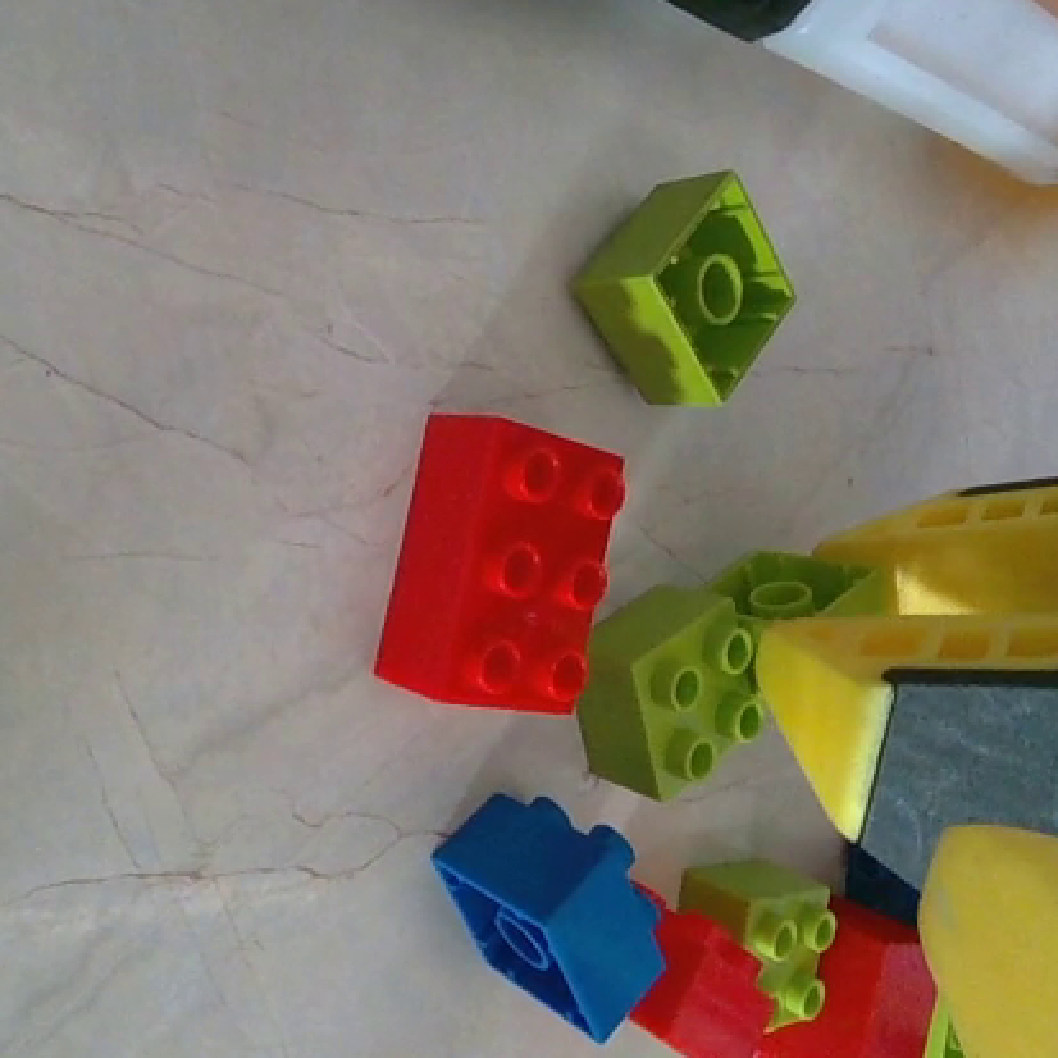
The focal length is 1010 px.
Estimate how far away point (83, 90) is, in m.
0.140
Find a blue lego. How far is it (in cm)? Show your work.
Pixel: (541, 890)
Endpoints: (467, 821), (650, 985)
Apparent size = sqrt((650 - 467)^2 + (985 - 821)^2) = 246 px
True size ≈ 4.3 cm
Distance = focal length * true size / apparent size = 1010 * 4.3 / 246 = 17.7 cm
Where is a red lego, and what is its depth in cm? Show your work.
Pixel: (503, 564)
Endpoints: (474, 703), (532, 430)
Apparent size = sqrt((532 - 474)^2 + (703 - 430)^2) = 279 px
True size ≈ 4.6 cm
Distance = focal length * true size / apparent size = 1010 * 4.6 / 279 = 16.7 cm
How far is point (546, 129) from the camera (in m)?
0.190
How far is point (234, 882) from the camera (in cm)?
16.5
